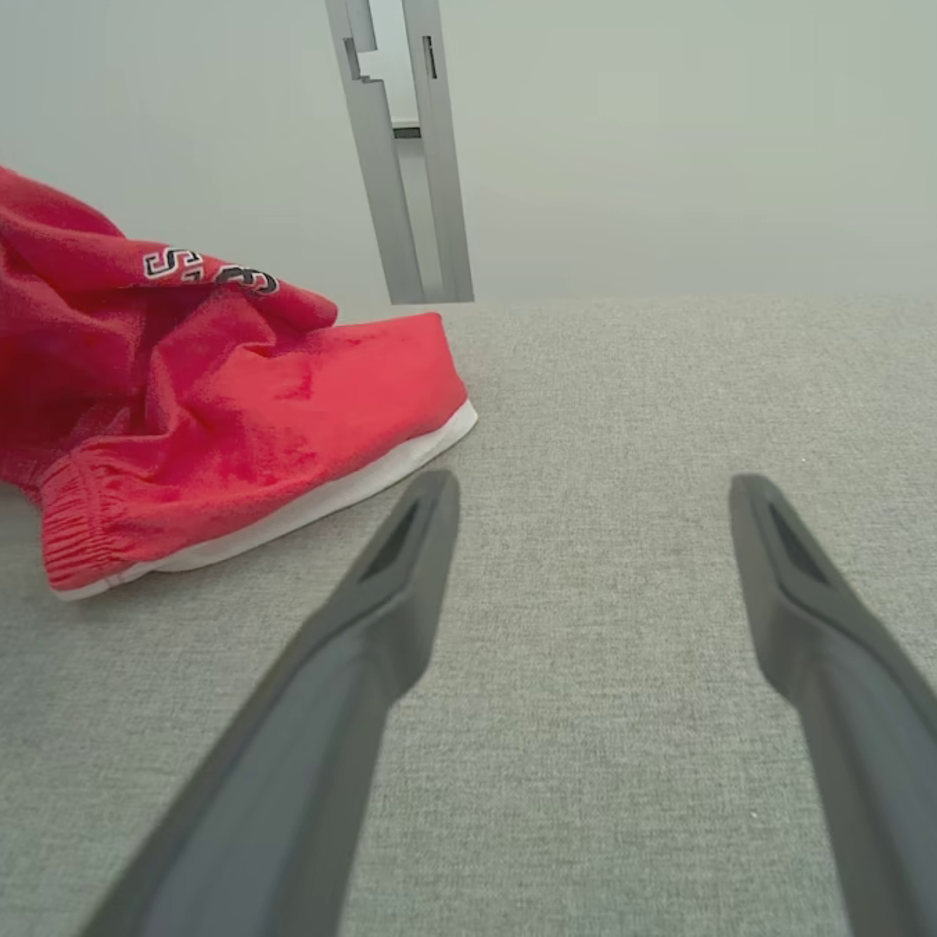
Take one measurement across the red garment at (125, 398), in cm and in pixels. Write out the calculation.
Real size ≈ 12.6 cm
Edges: (59, 593), (177, 248)
Size in the image = √((177 - 59)² + (593 - 248)²) = 365 px
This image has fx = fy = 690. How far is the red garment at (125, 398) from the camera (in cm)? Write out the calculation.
Depth = focal length × real size / size in the image = 690 × 12.6 / 365 = 23.8 cm
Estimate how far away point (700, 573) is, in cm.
23.7
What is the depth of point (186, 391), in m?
0.252
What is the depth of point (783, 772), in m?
0.182
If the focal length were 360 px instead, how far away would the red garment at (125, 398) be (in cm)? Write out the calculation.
Depth = focal length × real size / size in the image = 360 × 12.6 / 365 = 12.4 cm
